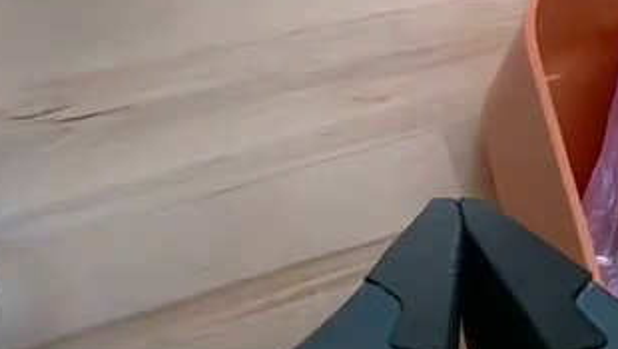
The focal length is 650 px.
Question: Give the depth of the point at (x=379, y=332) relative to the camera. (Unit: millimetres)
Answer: Somewhere near 63 mm.

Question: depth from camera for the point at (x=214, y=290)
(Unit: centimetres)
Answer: Approximately 21.0 cm.

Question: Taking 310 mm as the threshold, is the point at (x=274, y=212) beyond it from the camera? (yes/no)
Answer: No.

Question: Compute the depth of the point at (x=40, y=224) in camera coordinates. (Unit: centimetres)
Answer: The depth is 21.0 cm.

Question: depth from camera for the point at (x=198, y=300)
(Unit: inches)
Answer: Roughly 8.2 in from the viewpoint.

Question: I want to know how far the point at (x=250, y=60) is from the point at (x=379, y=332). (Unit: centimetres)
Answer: About 17.0 cm apart.

